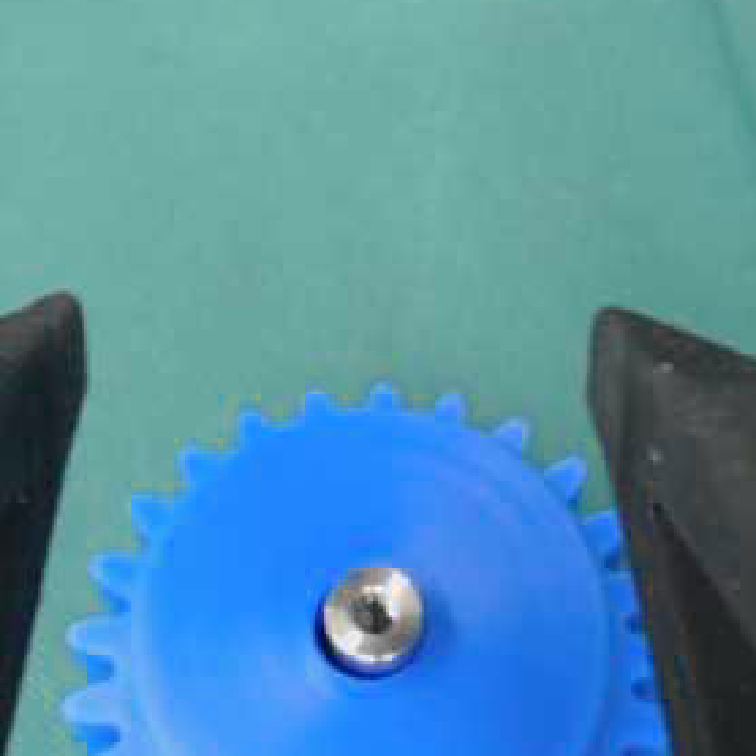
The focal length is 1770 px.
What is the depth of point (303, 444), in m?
0.227
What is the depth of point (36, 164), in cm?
30.3
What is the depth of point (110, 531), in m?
0.269
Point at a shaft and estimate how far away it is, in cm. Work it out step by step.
Position in the image: (371, 613)
Endpoints: (316, 622), (425, 622)
Apparent span = 425 - 316 = 109 px
Actual span: about 1.3 cm
Depth = focal length * actual span / apparent span = 1770 * 1.3 / 109 = 21.1 cm
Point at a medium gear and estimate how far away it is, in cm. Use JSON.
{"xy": [376, 683], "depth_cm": 21.0}
